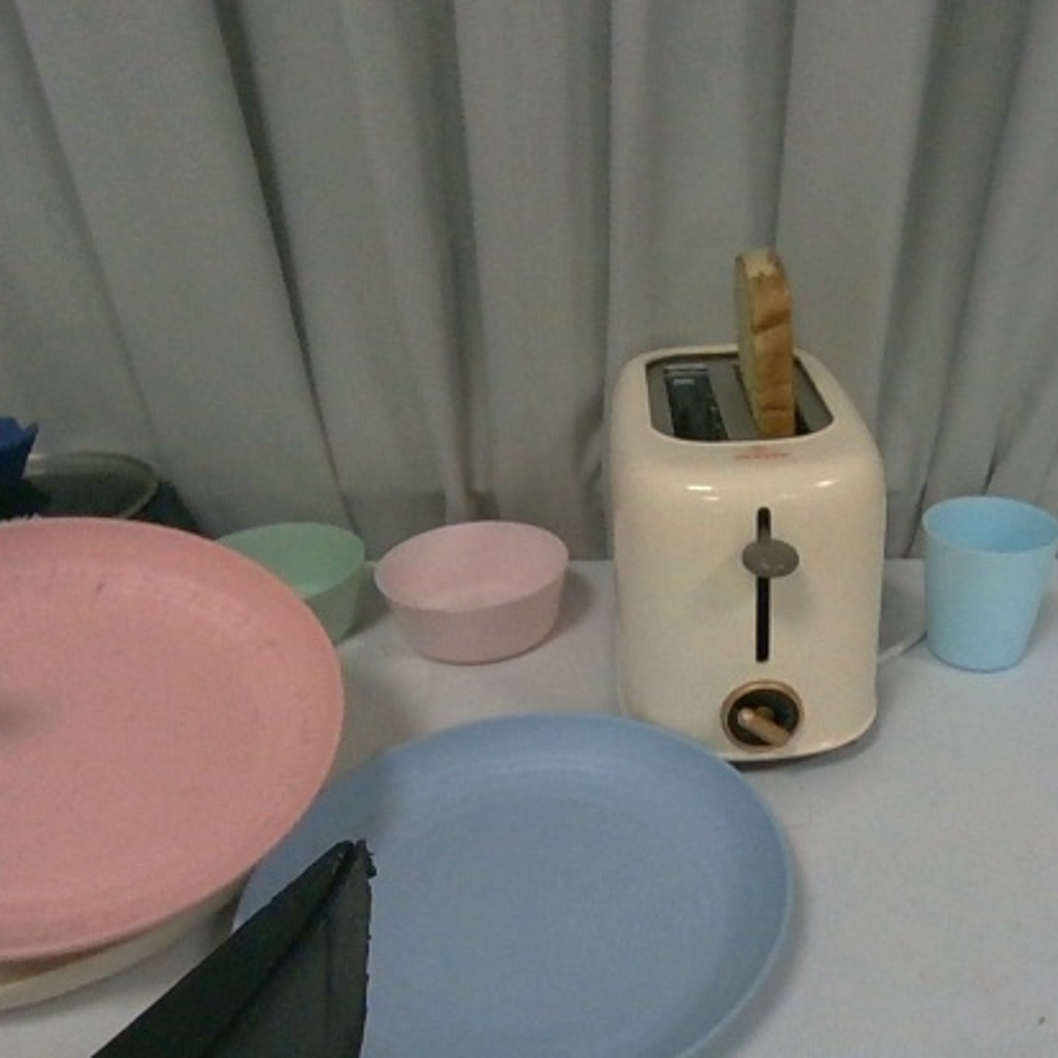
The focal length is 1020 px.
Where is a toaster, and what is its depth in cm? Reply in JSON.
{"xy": [744, 531], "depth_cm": 44.7}
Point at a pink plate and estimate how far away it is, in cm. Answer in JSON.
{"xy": [93, 708], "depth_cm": 45.4}
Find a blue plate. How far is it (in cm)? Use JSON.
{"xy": [585, 882], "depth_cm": 44.7}
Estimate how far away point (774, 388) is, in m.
0.501
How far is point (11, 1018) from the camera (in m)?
0.396
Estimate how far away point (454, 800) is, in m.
0.489
